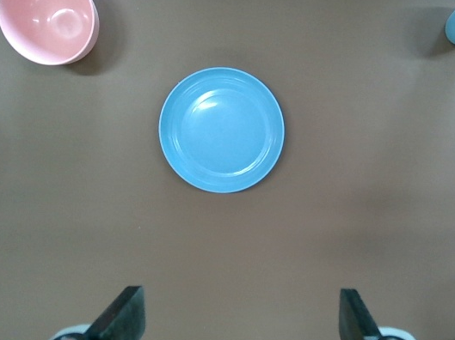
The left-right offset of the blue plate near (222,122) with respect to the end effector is six centimetres left.
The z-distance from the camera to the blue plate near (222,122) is fifty-five centimetres.
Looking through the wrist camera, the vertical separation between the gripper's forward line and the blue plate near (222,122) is ten centimetres up.
